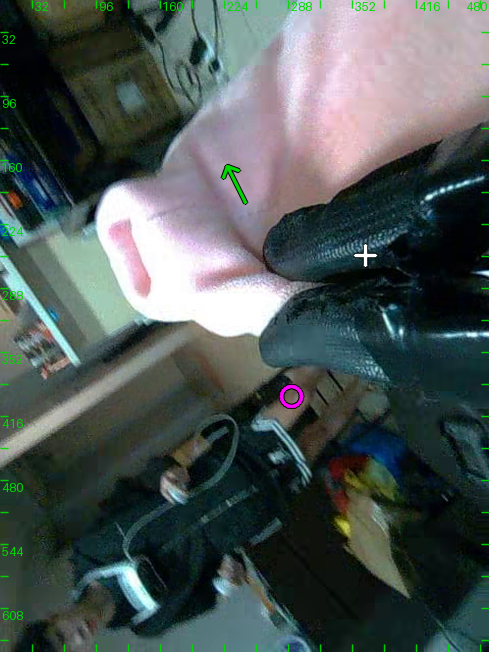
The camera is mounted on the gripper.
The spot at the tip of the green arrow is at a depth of 11.6 centimeters.
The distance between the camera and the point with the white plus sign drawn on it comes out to 6.5 centimeters.
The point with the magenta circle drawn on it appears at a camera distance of 123.8 centimeters.
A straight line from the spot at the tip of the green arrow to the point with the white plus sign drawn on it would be 6.5 centimeters long.
